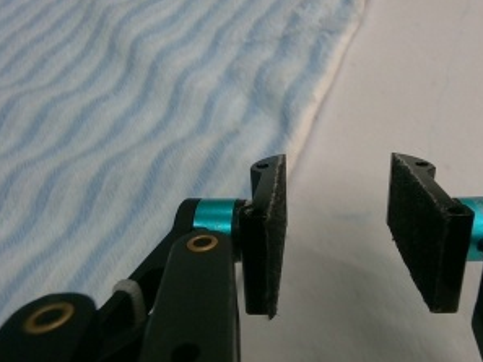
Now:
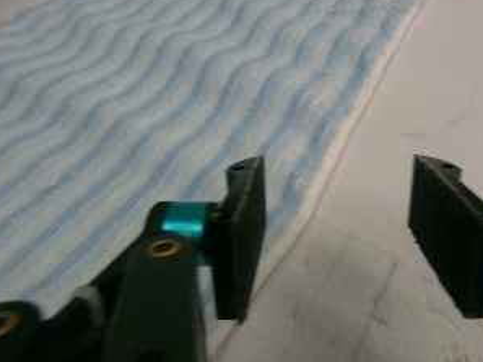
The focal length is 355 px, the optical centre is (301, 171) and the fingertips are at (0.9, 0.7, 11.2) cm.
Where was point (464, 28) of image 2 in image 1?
[414, 46]
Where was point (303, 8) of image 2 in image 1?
[212, 40]
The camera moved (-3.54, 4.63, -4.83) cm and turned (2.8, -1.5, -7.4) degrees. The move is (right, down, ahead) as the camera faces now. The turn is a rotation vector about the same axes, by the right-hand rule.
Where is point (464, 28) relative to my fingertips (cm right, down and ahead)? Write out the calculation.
Same point in image 1: (414, 46)
Lens distortion: small
Without the rotation = (414, 46) rotated by (-2.8, 1.5, 7.4) degrees = (437, 80)
Disparity in y = 80 - 28 = 52 px
Pixels from centre = 80 - 171 = -91 px
Depth = (focal length · move down - pixels from centre · move ahead) / disparity = (355 · 4.63 - (-91) · (-4.83)) / 52 = (1643.65 - 439.53) / 52 = 1204.12 / 52 = 23.2 cm
Right of the camera = (x - centre x) · depth / focal length = (464 - 301) · 23.2 / 355 = 10.7 cm
Down from the camera = (y - centre y) · depth / focal length = (28 - 171) · 23.2 / 355 = -9.3 cm
From the fingertips = (right, down, depth) - fingertips = (10.7, -9.3, 23.2) - (0.9, 0.7, 11.2) = (9.8, -10.0, 12.0) cm
Would the fingertips close on that exact spot? no
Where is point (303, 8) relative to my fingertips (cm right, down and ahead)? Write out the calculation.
Same point in image 1: (212, 40)
Lens distortion: small
Without the rotation = (212, 40) rotated by (-2.8, 1.5, 7.4) degrees = (239, 51)
Disparity in x = 239 - 303 = -64 px
Pixels from centre = 239 - 301 = -62 px
Depth = (focal length · move right - pixels from centre · move ahead) / disparity = (355 · (-3.54) - (-62) · (-4.83)) / (-64) = (-1256.7 - 299.46) / (-64) = -1556.16 / (-64) = 24.3 cm
Right of the camera = (x - centre x) · depth / focal length = (303 - 301) · 24.3 / 355 = 0.1 cm
Down from the camera = (y - centre y) · depth / focal length = (8 - 171) · 24.3 / 355 = -11.2 cm
From the fingertips = (right, down, depth) - fingertips = (0.1, -11.2, 24.3) - (0.9, 0.7, 11.2) = (-0.8, -11.9, 13.1) cm
Would the fingertips close on that exact spot? no
